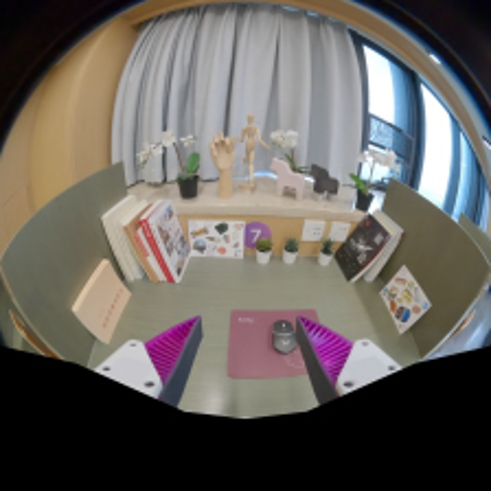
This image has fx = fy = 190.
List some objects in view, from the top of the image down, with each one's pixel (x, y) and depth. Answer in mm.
- wooden mannequin figure: [250, 132]; 675 mm
- wooden hand model: [222, 150]; 618 mm
- white orchid in black pot: [187, 174]; 673 mm
- pink horse figurine: [288, 178]; 701 mm
- black horse figurine: [323, 178]; 688 mm
- small potted plant: [187, 178]; 670 mm
- small potted plant: [364, 196]; 675 mm
- red book: [145, 229]; 512 mm
- red book: [169, 240]; 601 mm
- small potted plant: [264, 244]; 709 mm
- small potted plant: [290, 246]; 719 mm
- black book: [358, 250]; 662 mm
- small potted plant: [325, 253]; 741 mm
- beige book: [101, 301]; 419 mm
- dark gray computer mouse: [283, 336]; 441 mm
- pink mouse pad: [253, 354]; 432 mm

